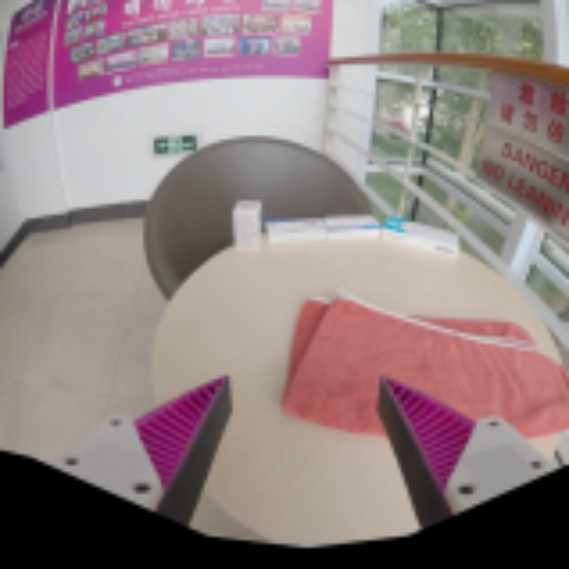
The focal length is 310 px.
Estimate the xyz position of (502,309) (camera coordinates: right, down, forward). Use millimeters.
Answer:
(352, 47, 419)

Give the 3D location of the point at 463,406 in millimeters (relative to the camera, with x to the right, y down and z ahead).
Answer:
(188, 135, 278)

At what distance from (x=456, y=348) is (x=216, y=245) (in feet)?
3.102

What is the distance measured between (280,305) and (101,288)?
5.332 feet

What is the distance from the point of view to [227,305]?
434 mm

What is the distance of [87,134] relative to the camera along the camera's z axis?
1.865m

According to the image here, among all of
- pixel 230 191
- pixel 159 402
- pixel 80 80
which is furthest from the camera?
pixel 80 80

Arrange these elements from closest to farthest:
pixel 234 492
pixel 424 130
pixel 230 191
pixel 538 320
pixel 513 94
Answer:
1. pixel 234 492
2. pixel 538 320
3. pixel 513 94
4. pixel 230 191
5. pixel 424 130

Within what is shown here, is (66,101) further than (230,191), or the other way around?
(66,101)

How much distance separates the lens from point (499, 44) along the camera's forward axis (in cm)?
121.6

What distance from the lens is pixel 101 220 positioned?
2.301 m

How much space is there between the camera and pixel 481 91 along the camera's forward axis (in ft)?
5.189

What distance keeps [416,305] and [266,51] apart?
2.107m

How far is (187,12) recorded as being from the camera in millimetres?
1435

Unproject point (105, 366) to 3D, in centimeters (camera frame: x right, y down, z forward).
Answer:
(-81.0, 38.0, 120.8)

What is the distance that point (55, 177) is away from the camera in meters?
1.972

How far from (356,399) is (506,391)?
7.31 inches

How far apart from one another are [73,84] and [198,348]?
2.508 m

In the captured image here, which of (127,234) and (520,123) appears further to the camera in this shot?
(127,234)

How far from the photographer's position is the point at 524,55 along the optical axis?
105.6 cm

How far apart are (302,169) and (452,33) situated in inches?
81.38

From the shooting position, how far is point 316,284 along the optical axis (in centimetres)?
47.5

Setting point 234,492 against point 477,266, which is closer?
point 234,492
